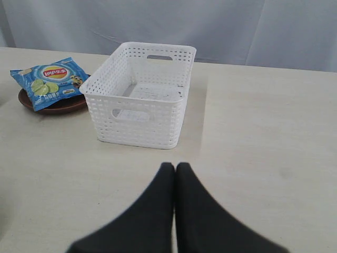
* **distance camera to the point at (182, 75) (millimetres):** 536
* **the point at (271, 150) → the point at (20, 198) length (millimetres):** 345
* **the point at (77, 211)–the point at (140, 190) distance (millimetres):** 76
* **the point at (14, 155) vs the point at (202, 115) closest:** point at (14, 155)
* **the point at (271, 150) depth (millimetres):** 391
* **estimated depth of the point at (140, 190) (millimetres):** 325
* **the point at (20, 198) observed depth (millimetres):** 315
